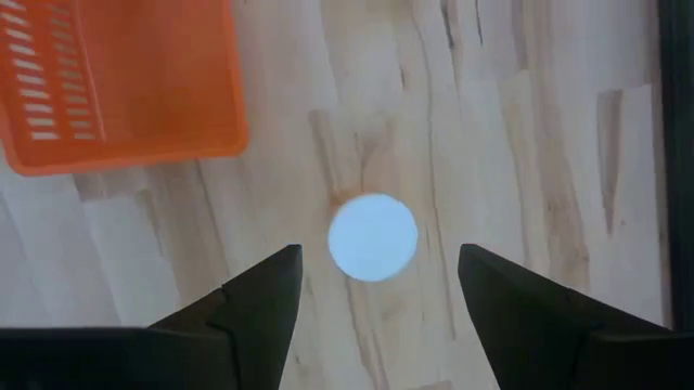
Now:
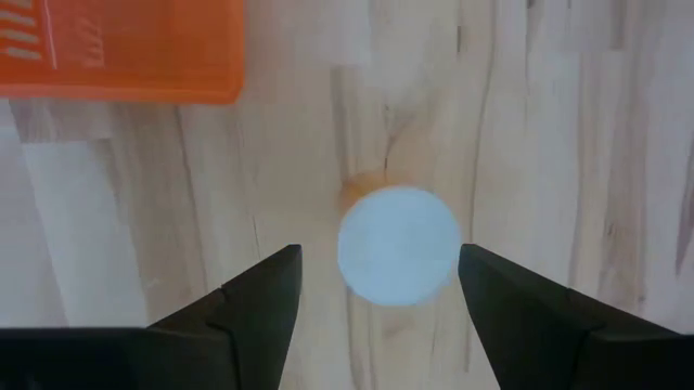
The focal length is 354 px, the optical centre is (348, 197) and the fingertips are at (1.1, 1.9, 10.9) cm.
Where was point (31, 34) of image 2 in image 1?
[88, 121]
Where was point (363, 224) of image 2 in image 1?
[345, 227]
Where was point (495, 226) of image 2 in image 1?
[455, 214]
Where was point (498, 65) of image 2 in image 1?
[436, 93]
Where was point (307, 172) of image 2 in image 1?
[301, 194]
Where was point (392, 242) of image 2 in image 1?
[367, 234]
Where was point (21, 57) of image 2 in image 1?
[82, 139]
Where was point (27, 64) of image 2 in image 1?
[86, 144]
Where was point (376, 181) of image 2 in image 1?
[355, 193]
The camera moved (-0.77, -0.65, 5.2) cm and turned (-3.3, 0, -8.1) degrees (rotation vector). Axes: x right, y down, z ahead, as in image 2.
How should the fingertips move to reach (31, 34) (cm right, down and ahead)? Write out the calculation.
In image 1: (88, 121)
Lens distortion: small
Without the rotation = (88, 121) rotated by (3.3, 0, 8.1) degrees = (99, 63)
Disparity in x = 99 - 31 = 68 px
Pixels from centre = 99 - 348 = -249 px
Depth = (focal length · move right - pixels from centre · move ahead) / disparity = (354 · (-0.77) - (-249) · 5.2) / 68 = (-272.58 - (-1294.8)) / 68 = 1022.22 / 68 = 15.0 cm
Right of the camera ≈ -13.6 cm
Down from the camera ≈ -7.0 cm
From the fingertips = (right, down, depth) - fingertips = (-13.6, -7.0, 15.0) - (1.1, 1.9, 10.9) = (-14.7, -8.9, 4.1) cm
Between the fingers? no
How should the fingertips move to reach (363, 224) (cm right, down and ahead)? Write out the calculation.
In image 1: (345, 227)
Lens distortion: small
Without the rotation = (345, 227) rotated by (3.3, 0, 8.1) degrees = (342, 206)
Disparity in x = 342 - 363 = -21 px
Pixels from centre = 342 - 348 = -6 px
Depth = (focal length · move right - pixels from centre · move ahead) / disparity = (354 · (-0.77) - (-6) · 5.2) / (-21) = (-272.58 - (-31.2)) / (-21) = -241.38 / (-21) = 11.5 cm
Right of the camera = (x - centre x) · depth / focal length = (363 - 348) · 11.5 / 354 = 0.5 cm
Down from the camera = (y - centre y) · depth / focal length = (224 - 197) · 11.5 / 354 = 0.9 cm
From the fingertips = (right, down, depth) - fingertips = (0.5, 0.9, 11.5) - (1.1, 1.9, 10.9) = (-0.6, -1.0, 0.6) cm
Between the fingers? maybe
